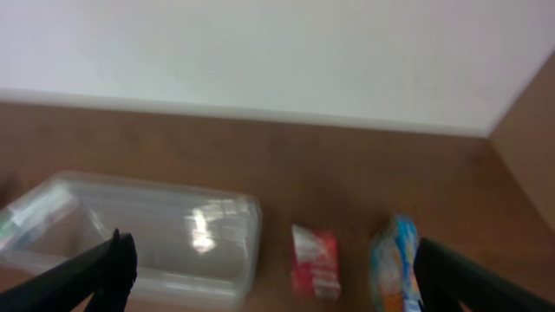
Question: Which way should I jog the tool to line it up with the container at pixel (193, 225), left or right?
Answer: Left.

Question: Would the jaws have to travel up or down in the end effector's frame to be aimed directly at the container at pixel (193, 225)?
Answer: Down.

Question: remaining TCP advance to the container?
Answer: 319 mm.

